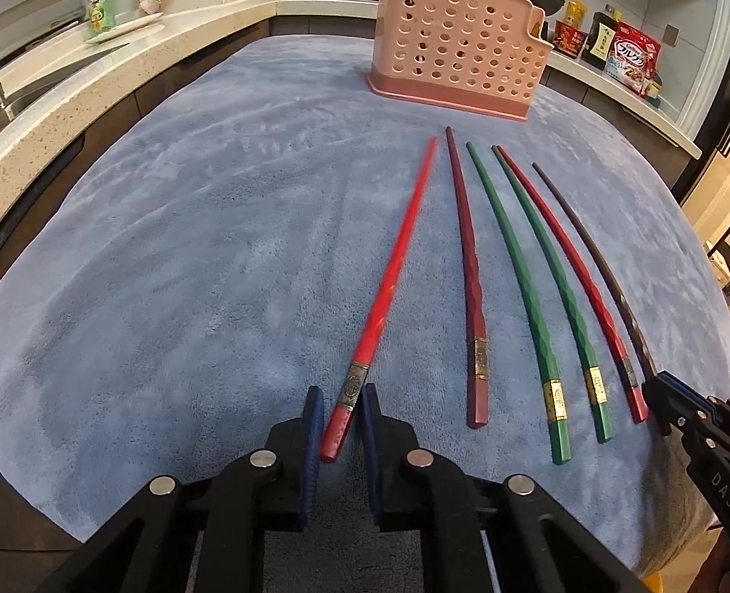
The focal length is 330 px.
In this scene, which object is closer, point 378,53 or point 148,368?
point 148,368

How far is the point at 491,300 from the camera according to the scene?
0.16 metres

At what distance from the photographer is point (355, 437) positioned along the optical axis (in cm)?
11.8

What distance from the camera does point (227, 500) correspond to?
0.06m

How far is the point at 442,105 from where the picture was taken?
29.3 centimetres

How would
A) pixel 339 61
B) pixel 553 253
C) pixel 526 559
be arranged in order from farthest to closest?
pixel 339 61, pixel 553 253, pixel 526 559

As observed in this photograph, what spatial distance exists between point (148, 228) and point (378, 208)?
5.26 inches

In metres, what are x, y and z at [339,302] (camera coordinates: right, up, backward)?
(-0.012, -0.003, -0.149)

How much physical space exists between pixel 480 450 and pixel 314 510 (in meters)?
0.07

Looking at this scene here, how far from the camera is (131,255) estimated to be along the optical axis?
14.6 cm

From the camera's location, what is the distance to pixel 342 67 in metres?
0.33

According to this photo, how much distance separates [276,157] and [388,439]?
189 mm

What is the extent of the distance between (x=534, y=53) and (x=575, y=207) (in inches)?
7.03

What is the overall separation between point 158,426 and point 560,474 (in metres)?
0.17

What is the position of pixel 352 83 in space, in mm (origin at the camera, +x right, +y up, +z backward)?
(-10, 225, -299)

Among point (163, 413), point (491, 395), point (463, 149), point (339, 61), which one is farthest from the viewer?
point (339, 61)

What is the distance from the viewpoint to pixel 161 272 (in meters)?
0.14

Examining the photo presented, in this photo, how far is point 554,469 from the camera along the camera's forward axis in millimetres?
117

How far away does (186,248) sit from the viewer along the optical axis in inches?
6.06

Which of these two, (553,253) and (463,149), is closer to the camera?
(553,253)

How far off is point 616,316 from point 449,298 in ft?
0.41

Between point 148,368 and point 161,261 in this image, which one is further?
point 161,261

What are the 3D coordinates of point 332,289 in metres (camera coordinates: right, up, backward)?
(-0.015, 0.003, -0.152)
